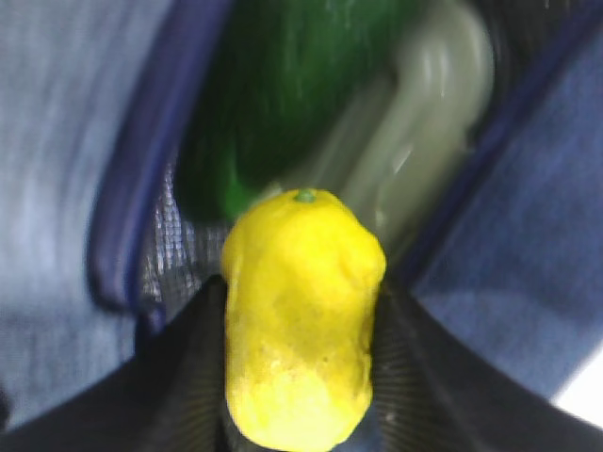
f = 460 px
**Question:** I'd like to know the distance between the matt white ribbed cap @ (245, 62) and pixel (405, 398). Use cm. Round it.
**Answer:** can't see any matt white ribbed cap

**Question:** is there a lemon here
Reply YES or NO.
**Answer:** YES

